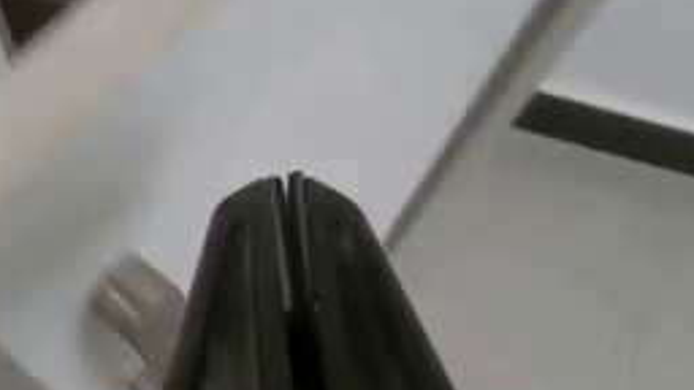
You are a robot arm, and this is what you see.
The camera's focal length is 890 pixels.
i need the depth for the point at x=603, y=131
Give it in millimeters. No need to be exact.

1060mm, roughly.

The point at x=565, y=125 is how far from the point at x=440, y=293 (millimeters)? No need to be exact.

About 247mm, straight-line.

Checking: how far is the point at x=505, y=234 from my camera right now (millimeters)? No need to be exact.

About 1032mm.

